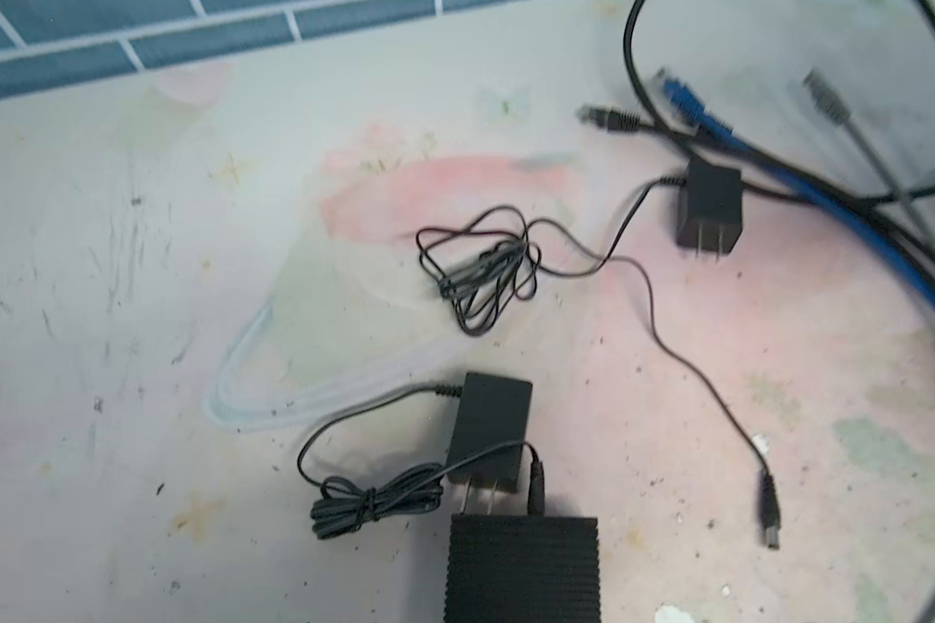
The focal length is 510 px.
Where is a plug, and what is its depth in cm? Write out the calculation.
Pixel: (710, 197)
Opposite edges: (707, 251), (714, 164)
Apparent size = √((714 − 707)² + (251 − 164)²) = 87 px
Physical size ≈ 5.3 cm
Depth = focal length × physical size / apparent size = 510 × 5.3 / 87 = 31.1 cm
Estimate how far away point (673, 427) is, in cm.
27.9
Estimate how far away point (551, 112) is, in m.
0.386
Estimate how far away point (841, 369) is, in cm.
30.1
